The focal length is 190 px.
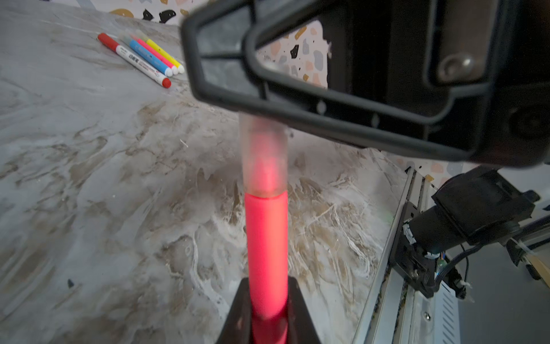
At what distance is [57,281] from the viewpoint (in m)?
0.145

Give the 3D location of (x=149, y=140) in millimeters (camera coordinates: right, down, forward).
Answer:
(-162, -50, 258)

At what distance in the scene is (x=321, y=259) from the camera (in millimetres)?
254

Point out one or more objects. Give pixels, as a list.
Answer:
- pen [265,238]
- cap [263,155]

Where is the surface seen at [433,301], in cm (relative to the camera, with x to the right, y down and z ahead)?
(23.9, 16.7, 28.6)

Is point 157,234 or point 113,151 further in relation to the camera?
point 113,151

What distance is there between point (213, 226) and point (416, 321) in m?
0.287

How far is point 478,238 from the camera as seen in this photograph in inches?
10.28

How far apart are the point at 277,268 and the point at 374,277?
270mm

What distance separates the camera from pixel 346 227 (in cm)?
30.9

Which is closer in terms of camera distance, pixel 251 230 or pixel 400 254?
pixel 251 230

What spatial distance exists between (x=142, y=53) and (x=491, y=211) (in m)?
0.595

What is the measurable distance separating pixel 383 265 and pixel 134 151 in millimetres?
374

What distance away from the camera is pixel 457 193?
0.911ft

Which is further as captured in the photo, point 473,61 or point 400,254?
point 400,254

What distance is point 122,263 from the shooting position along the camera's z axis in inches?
6.57

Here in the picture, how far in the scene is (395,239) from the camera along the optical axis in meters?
0.339

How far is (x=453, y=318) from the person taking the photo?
0.926ft
